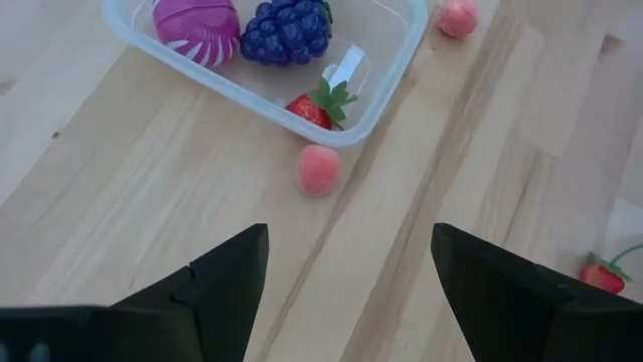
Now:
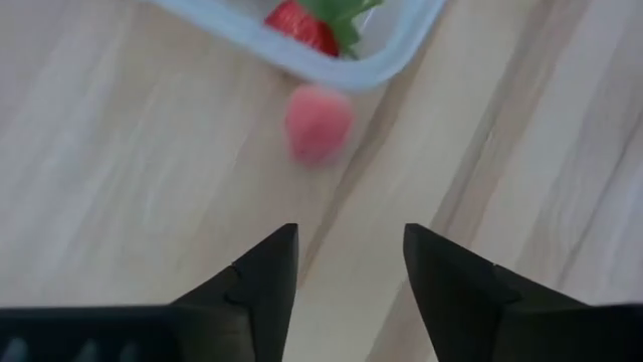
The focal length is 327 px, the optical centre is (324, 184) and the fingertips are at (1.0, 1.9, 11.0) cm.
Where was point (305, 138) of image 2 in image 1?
[310, 178]
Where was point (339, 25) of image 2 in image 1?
[332, 111]
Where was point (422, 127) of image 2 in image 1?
[387, 173]
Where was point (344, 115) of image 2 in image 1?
[335, 164]
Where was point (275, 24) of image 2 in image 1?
[294, 110]
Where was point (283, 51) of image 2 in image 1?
[297, 125]
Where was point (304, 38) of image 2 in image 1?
[311, 118]
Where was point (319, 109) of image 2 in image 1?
[320, 160]
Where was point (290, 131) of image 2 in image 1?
[301, 174]
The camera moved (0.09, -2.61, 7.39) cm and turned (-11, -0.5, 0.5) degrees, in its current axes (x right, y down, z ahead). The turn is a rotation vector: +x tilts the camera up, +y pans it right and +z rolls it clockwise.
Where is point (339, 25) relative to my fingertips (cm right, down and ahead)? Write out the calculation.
Same point in image 1: (332, 111)
Lens distortion: small
Without the rotation = (332, 111) rotated by (11, 0.5, -0.5) degrees = (335, 41)
Parallax in y = 41 − 25 = 16 px
Pixels from centre = 41 − 184 = -143 px
Depth = (focal length × move down − pixels from centre × move ahead) / parallax = (327 × (-2.61) − (-143) × 7.39) / 16 = (-853.47 − (-1056.77)) / 16 = 203.3 / 16 = 12.7 cm
Right of the camera = (x − centre x) × depth / focal length = (339 − 324) × 12.7 / 327 = 0.6 cm
Down from the camera = (y − centre y) × depth / focal length = (25 − 184) × 12.7 / 327 = -6.2 cm
Offset = (right, down, depth) − fingertips = (0.6, -6.2, 12.7) − (1.0, 1.9, 11.0) = (-0.4, -8.1, 1.7) cm
Would the fingertips close on that exact spot? no
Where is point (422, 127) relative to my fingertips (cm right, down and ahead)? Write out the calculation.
Same point in image 1: (387, 173)
Lens distortion: small
Without the rotation = (387, 173) rotated by (11, 0.5, -0.5) degrees = (391, 108)
Parallax in x = 391 − 422 = -31 px
Pixels from centre = 391 − 324 = 67 px
Depth = (focal length × move right − pixels from centre × move ahead) / parallax = (327 × 0.09 − 67 × 7.39) / (-31) = (29.43 − 495.13) / (-31) = -465.7 / (-31) = 15.0 cm
Right of the camera = (x − centre x) × depth / focal length = (422 − 324) × 15.0 / 327 = 4.5 cm
Down from the camera = (y − centre y) × depth / focal length = (127 − 184) × 15.0 / 327 = -2.6 cm
Offset = (right, down, depth) − fingertips = (4.5, -2.6, 15.0) − (1.0, 1.9, 11.0) = (3.5, -4.5, 4.0) cm
Would the fingertips close on that exact spot? no
